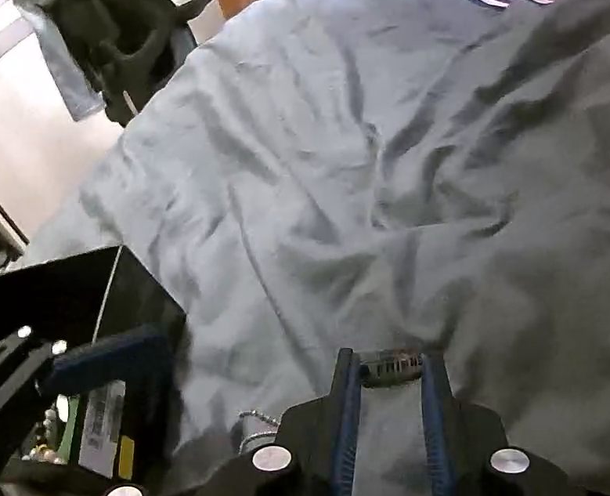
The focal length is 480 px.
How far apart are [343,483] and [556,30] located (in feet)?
1.060

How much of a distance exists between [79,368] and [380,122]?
0.778 feet

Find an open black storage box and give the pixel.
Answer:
(26, 295)

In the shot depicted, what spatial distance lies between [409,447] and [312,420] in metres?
0.083

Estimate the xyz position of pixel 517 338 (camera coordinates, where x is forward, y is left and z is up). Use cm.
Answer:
(15.5, -7.3, -3.2)

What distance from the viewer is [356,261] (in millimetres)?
213

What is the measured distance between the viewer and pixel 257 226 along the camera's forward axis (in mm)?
265

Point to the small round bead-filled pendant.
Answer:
(390, 367)

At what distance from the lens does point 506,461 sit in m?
0.073

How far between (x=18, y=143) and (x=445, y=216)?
205.8 centimetres

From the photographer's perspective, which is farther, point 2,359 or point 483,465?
point 2,359

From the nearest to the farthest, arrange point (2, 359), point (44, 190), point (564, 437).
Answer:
point (564, 437) → point (2, 359) → point (44, 190)

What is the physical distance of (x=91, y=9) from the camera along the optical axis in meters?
1.239

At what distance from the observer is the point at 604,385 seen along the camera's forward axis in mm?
127

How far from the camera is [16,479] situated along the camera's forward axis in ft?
0.677

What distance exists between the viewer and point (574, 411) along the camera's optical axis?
0.130 m

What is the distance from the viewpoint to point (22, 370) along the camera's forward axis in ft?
0.552

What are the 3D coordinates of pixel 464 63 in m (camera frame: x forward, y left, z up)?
(0.320, -0.112, 0.135)

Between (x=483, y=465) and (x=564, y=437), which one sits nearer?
(x=483, y=465)
